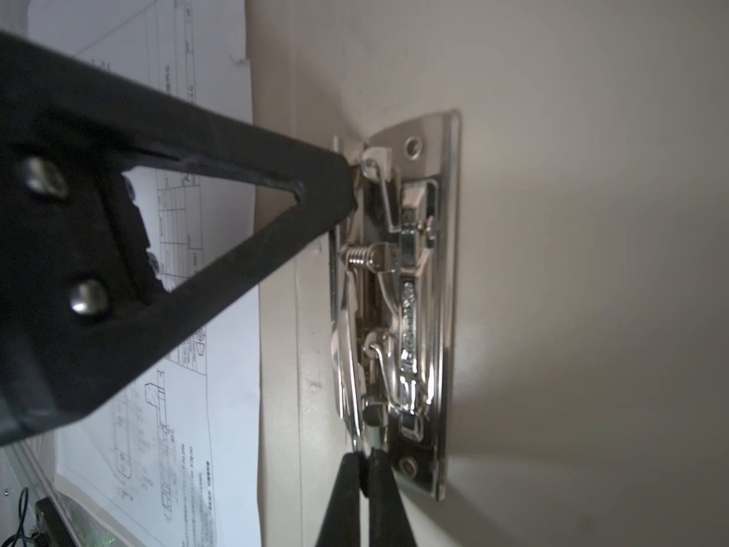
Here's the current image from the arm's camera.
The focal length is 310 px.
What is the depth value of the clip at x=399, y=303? 9.0 cm
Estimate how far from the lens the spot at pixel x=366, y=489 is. 9.0 cm
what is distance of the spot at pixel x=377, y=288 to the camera 9.5 cm
